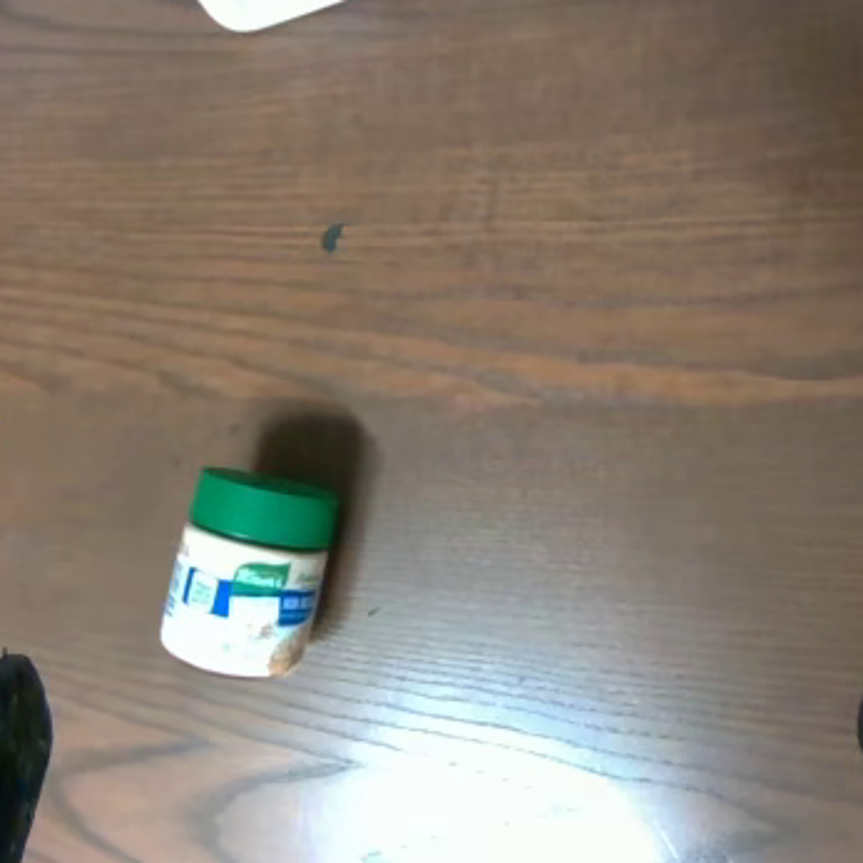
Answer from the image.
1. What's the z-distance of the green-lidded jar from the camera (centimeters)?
35.0 cm, roughly.
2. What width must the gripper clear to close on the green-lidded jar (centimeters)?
roughly 6.2 cm
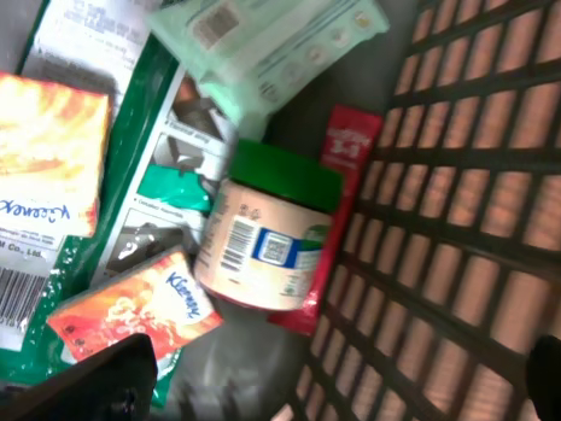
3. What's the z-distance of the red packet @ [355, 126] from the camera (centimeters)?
26.6 cm, roughly.
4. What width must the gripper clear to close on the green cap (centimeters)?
roughly 2.3 cm
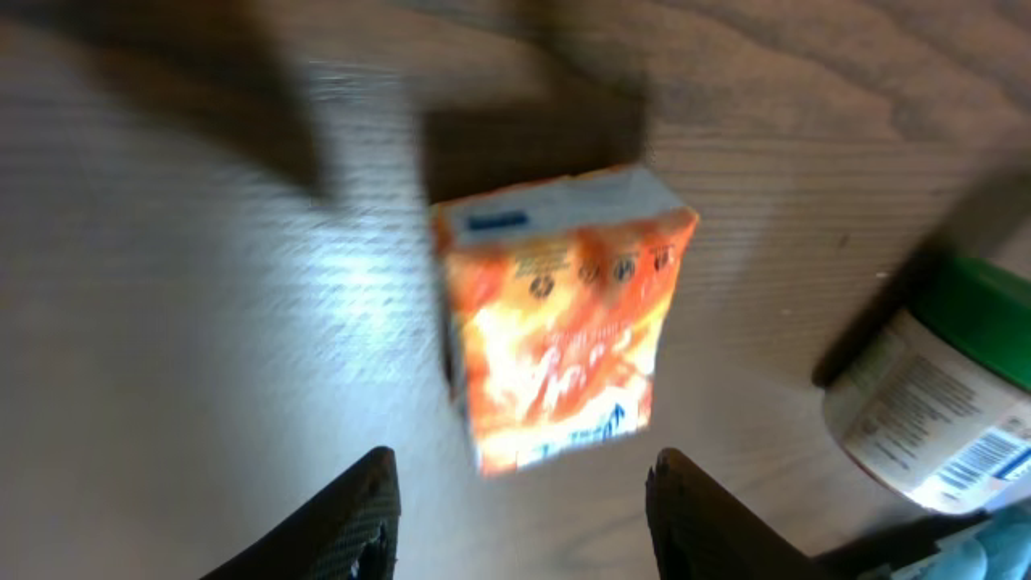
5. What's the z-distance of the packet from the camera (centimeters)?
9.8 cm, roughly.
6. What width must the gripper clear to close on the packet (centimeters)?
roughly 4.7 cm
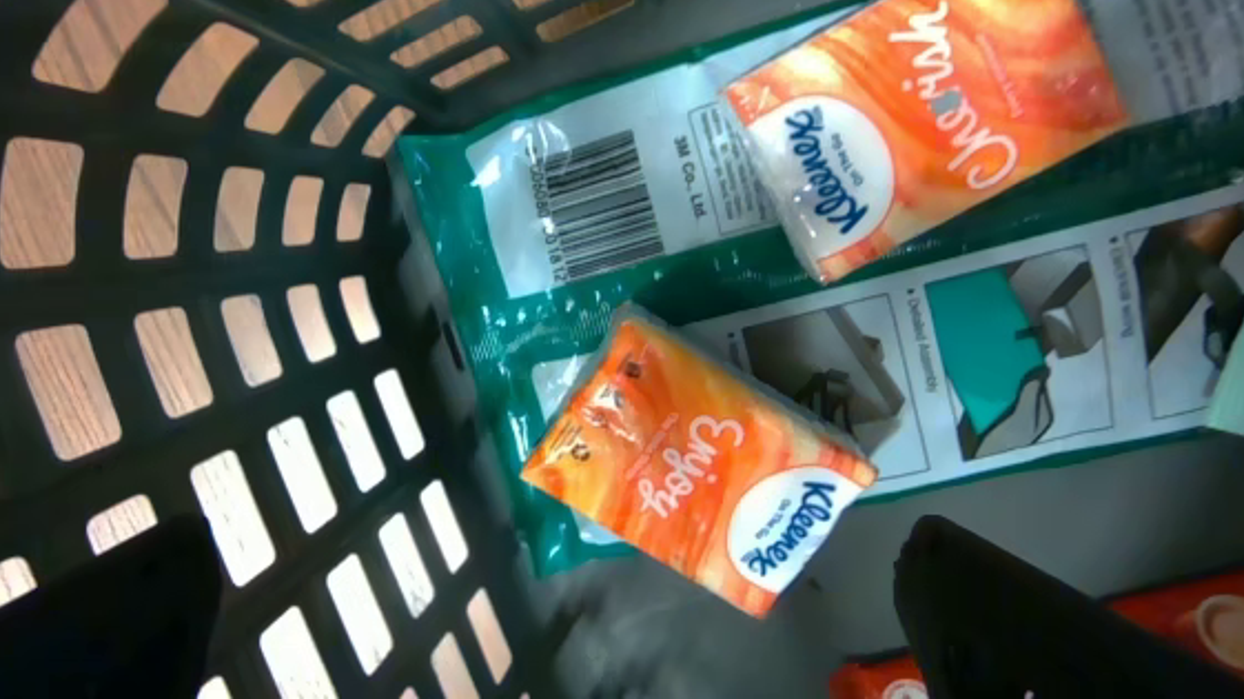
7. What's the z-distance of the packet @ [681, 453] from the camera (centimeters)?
17.9 cm, roughly.
